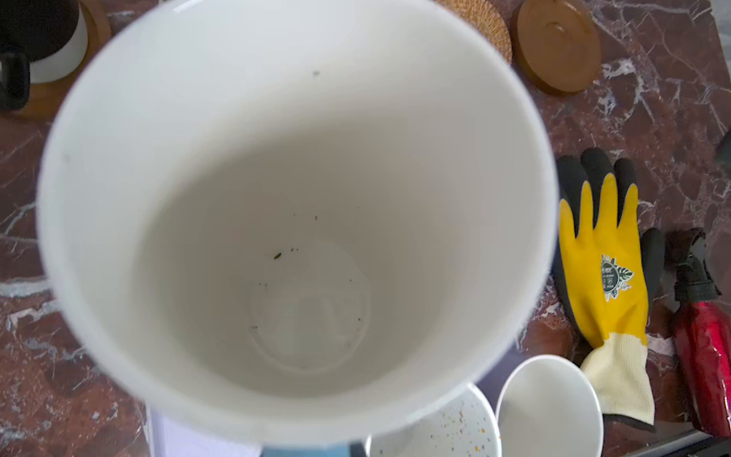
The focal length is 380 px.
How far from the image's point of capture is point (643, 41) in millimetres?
509

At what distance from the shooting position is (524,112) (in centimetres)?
7.2

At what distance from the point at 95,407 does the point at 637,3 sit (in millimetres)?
689

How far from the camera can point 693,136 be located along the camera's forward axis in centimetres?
51.5

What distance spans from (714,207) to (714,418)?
0.760 feet

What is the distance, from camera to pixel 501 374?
27.0 centimetres

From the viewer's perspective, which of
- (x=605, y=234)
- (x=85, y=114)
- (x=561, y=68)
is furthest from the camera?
(x=561, y=68)

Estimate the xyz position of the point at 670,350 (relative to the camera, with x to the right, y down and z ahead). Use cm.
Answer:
(31.8, 12.2, 44.7)

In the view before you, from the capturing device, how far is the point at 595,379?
37.6cm

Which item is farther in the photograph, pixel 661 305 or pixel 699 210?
pixel 699 210

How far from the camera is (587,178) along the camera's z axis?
40.7cm

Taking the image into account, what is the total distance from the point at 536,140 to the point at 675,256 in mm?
479

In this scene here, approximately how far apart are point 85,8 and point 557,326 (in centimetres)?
48.5

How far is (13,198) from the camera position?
0.783 ft

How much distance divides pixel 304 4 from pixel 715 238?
0.598 meters

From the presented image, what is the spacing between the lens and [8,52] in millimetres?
206

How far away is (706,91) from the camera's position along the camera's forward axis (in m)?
0.538

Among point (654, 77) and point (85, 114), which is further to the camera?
point (654, 77)

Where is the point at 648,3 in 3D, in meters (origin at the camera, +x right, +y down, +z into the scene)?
(0.341, -0.257, 0.524)

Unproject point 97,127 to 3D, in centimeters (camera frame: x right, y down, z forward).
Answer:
(-4.5, -1.6, 5.9)

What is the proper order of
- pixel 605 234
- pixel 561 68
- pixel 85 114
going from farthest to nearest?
pixel 561 68
pixel 605 234
pixel 85 114

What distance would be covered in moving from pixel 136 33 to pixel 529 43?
44.4 cm

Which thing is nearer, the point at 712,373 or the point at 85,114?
the point at 85,114
